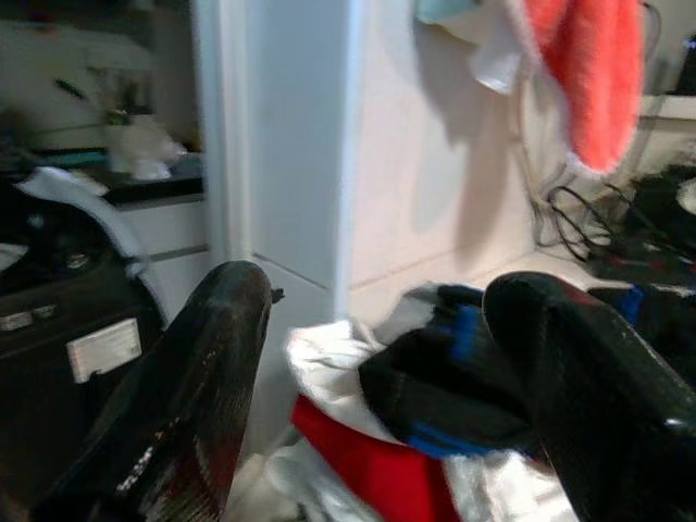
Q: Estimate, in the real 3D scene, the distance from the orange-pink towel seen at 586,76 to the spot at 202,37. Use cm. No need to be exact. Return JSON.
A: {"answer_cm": 36}
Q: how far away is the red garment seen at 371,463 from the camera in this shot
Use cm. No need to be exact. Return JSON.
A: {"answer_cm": 24}
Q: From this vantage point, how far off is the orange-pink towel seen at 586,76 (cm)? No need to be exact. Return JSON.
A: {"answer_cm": 36}
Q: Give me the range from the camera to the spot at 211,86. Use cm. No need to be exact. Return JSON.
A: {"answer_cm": 45}
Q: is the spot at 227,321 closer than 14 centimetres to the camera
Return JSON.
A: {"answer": true}
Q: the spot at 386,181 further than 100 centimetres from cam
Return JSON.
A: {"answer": false}
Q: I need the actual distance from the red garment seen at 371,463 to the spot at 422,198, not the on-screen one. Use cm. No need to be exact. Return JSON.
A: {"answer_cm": 30}
